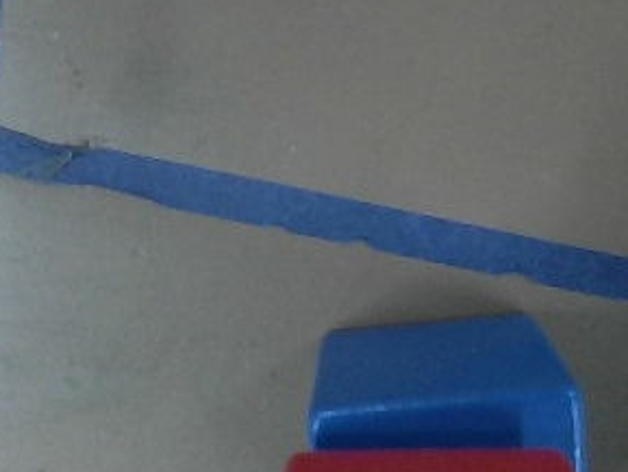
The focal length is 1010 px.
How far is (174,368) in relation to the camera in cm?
23.0

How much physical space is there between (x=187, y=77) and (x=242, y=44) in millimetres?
13

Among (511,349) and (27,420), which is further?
(27,420)

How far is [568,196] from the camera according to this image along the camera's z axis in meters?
0.219

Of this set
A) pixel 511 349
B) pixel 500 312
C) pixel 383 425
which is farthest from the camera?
pixel 500 312

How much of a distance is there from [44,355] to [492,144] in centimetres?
11.0

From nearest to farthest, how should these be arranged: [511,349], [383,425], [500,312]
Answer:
[383,425] < [511,349] < [500,312]

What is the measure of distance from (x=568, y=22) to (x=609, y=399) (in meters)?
0.083

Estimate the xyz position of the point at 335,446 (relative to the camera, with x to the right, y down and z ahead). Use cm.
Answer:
(0.4, 3.8, 18.0)

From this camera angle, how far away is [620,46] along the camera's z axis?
0.212 metres

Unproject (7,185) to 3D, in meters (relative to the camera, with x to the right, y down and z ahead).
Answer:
(-0.066, -0.011, 0.223)

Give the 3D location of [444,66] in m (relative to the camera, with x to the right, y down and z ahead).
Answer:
(0.027, -0.035, 0.215)

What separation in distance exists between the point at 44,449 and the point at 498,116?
0.128 metres

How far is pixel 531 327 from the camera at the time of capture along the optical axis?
0.215 meters

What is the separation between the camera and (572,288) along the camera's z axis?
0.728 ft

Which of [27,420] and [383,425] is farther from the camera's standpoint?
[27,420]

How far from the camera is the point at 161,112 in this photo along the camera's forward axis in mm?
219

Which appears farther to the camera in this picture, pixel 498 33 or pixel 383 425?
pixel 498 33

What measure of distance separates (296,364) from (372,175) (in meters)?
0.046

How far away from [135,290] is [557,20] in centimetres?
10.7

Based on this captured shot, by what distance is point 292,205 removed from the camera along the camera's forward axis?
22.1 centimetres

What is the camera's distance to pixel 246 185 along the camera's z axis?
0.725 ft

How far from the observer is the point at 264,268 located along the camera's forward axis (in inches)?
8.83
